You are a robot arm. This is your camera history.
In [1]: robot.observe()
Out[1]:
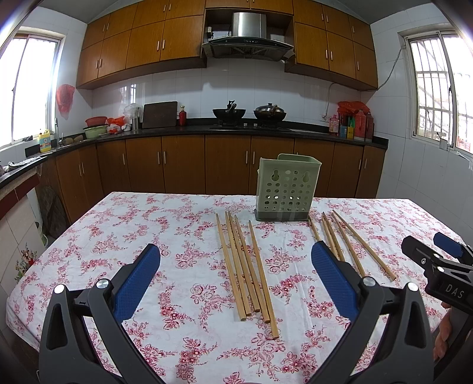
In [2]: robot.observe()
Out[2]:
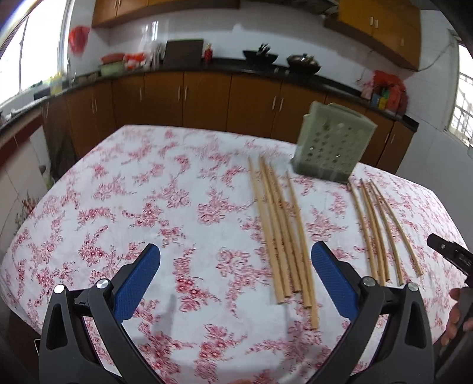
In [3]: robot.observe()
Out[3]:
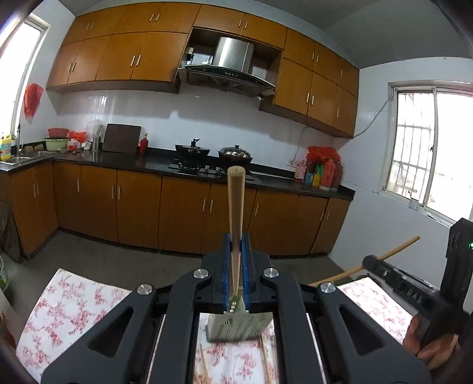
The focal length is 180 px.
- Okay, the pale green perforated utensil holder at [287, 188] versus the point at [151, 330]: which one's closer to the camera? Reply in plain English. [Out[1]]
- The point at [151, 330], I think.
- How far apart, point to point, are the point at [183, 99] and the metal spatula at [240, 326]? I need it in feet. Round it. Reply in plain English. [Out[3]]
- About 6 ft.
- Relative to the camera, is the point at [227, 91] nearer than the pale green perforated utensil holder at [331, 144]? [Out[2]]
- No
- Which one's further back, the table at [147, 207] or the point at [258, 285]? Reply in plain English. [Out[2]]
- My answer is the table at [147, 207].
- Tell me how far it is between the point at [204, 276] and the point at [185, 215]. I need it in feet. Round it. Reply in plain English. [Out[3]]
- Looks like 5 ft.
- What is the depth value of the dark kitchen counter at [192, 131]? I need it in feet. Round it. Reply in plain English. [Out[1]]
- Close to 5 ft.
